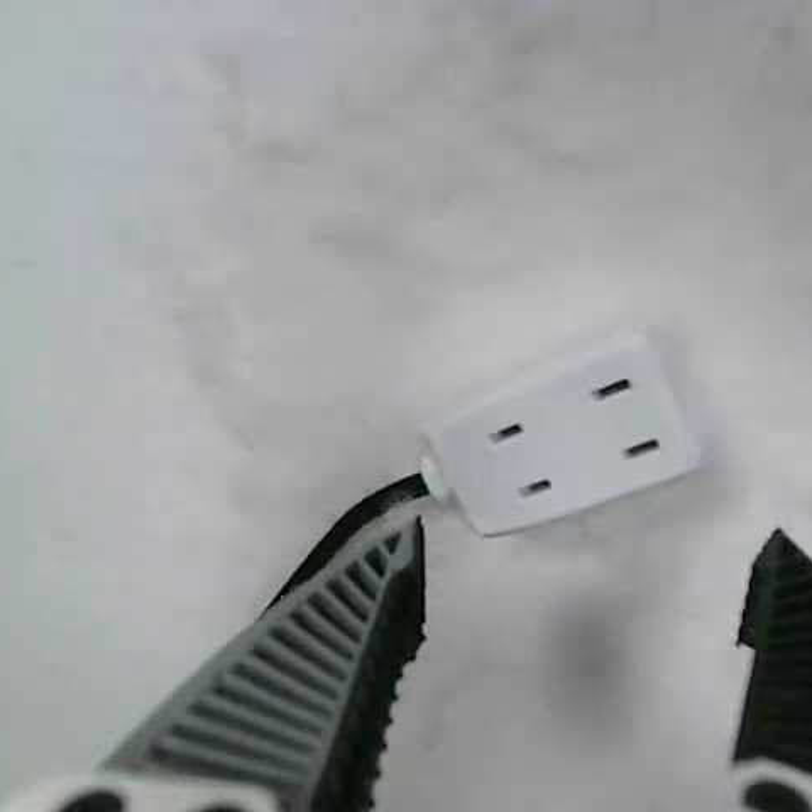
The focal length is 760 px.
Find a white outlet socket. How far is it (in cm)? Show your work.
Pixel: (564, 437)
Endpoints: (531, 374), (579, 510)
Apparent size = √((579 − 531)² + (510 − 374)²) = 144 px
Actual size ≈ 2.7 cm
Distance = focal length × actual size / apparent size = 760 × 2.7 / 144 = 14.2 cm
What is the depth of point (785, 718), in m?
0.087
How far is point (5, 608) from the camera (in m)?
0.255
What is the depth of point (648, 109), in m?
0.135
